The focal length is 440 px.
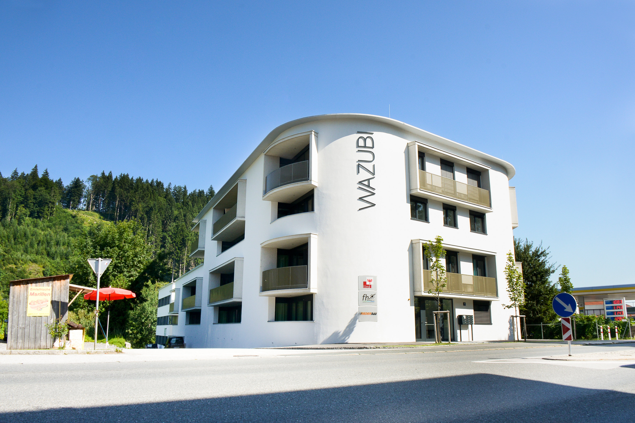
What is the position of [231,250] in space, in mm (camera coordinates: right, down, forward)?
(-6368, 2865, 32750)

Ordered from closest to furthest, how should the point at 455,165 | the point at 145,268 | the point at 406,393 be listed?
the point at 406,393, the point at 455,165, the point at 145,268

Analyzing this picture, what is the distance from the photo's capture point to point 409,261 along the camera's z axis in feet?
78.4

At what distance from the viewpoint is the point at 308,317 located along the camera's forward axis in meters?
23.9

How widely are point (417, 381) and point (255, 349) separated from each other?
1174cm

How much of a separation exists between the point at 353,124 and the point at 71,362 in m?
18.3

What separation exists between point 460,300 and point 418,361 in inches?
679

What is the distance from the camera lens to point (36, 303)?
1426 cm

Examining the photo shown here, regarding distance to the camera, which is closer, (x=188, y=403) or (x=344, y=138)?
(x=188, y=403)

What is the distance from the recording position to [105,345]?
57.3ft

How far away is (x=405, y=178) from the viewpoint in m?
24.8

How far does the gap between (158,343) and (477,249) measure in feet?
172

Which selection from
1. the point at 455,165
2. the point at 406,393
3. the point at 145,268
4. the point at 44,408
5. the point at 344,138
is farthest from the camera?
the point at 145,268

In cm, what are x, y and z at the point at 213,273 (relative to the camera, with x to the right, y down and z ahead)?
(-875, 522, 3703)

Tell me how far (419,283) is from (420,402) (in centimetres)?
1875

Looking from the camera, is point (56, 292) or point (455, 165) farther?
point (455, 165)

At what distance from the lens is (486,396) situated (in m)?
5.70

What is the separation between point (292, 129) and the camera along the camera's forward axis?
25.6 metres

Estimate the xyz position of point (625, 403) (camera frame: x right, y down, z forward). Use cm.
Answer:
(381, 237, 545)

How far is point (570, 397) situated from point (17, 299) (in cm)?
1528

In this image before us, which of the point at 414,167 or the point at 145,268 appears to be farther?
the point at 145,268

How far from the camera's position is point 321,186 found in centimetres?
2384

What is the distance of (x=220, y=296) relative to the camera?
31.4 meters
